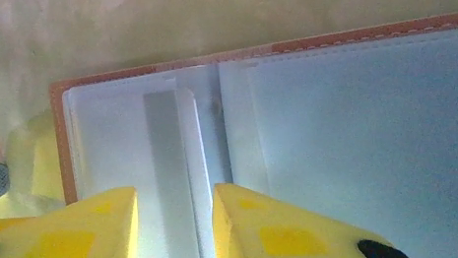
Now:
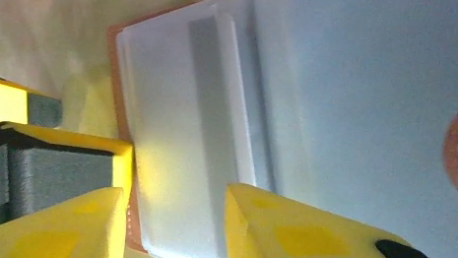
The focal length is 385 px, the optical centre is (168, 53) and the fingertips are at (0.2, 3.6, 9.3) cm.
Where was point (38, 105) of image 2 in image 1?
out of view
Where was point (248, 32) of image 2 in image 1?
[212, 111]
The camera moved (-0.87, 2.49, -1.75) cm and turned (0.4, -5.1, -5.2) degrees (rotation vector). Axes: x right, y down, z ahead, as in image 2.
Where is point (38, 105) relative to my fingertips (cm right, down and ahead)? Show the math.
In image 1: out of view, so can't triangulate
Estimated depth: about 21.7 cm
Right of the camera = (x - centre x) * depth / focal length = (38 - 168) * 21.7 / 385 = -7.3 cm
Down from the camera = (y - centre y) * depth / focal length = (105 - 53) * 21.7 / 385 = 2.9 cm
From the fingertips = (right, down, depth) - fingertips = (-7.3, 2.9, 21.7) - (0.2, 3.6, 9.3) = (-7.5, -0.7, 12.4) cm
Between the fingers? no
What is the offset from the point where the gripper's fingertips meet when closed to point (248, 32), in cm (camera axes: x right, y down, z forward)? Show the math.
In image 1: (212, 111)
Lens distortion: small
With the camera's turn undone = (212, 111) rotated by (-0.4, 5.1, 5.2) degrees = (242, 120)
Shift in y = 120 - 32 = 88 px
Pixels from centre = 120 - 53 = 67 px
Depth = (focal length * move down - pixels from centre * move ahead) / shift = (385 * 2.49 - 67 * (-1.75)) / 88 = (958.65 - (-117.25)) / 88 = 1075.9 / 88 = 12.2 cm
Right of the camera = (x - centre x) * depth / focal length = (248 - 168) * 12.2 / 385 = 2.5 cm
Down from the camera = (y - centre y) * depth / focal length = (32 - 53) * 12.2 / 385 = -0.7 cm
From the fingertips = (right, down, depth) - fingertips = (2.5, -0.7, 12.2) - (0.2, 3.6, 9.3) = (2.3, -4.3, 2.9) cm
Between the fingers? no
